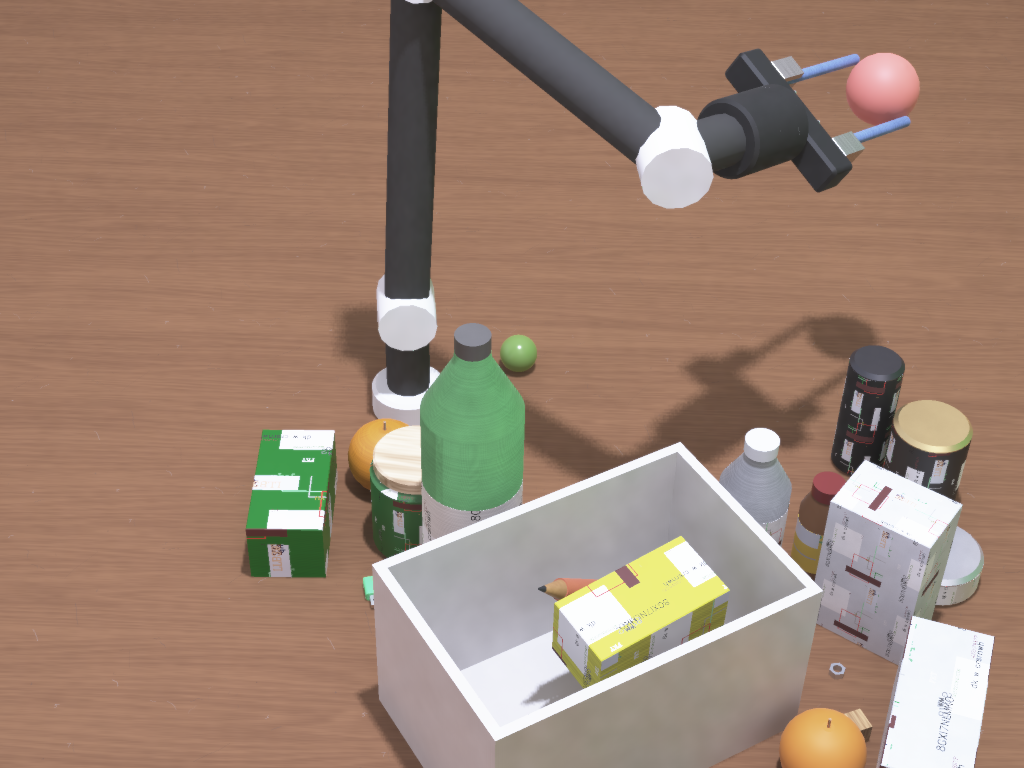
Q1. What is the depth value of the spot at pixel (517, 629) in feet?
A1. 4.8 feet

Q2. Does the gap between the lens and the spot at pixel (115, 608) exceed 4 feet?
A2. Yep

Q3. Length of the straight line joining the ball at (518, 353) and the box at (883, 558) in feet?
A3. 1.6 feet

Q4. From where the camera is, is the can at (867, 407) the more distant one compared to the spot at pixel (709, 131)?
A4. Yep

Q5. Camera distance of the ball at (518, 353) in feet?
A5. 5.8 feet

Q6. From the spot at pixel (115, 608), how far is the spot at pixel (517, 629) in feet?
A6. 1.2 feet

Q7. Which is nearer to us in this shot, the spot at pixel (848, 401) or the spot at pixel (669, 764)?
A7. The spot at pixel (669, 764)

